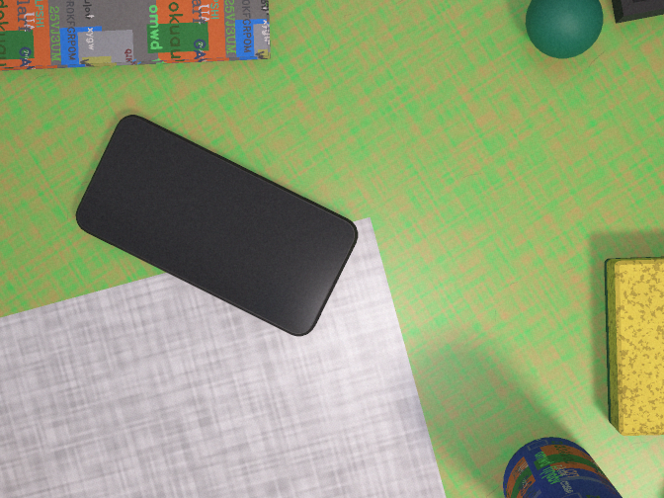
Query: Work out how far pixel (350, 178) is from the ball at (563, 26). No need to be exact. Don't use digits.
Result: five inches
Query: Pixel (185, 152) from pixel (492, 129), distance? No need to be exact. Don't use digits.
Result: seven inches
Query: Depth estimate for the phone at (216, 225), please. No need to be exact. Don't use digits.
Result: twenty-one inches
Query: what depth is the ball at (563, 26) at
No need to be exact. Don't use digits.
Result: nineteen inches
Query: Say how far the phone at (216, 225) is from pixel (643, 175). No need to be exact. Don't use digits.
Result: nine inches
